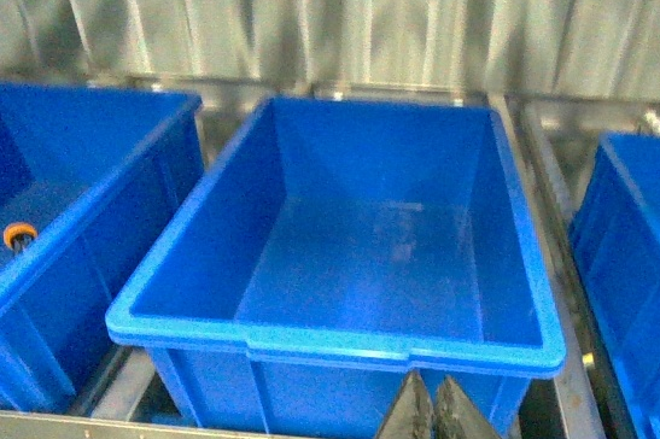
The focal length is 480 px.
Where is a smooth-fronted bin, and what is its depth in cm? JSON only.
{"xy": [390, 215], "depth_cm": 80.1}
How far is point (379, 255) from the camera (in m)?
0.71
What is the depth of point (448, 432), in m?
0.08
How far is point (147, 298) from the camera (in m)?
0.39
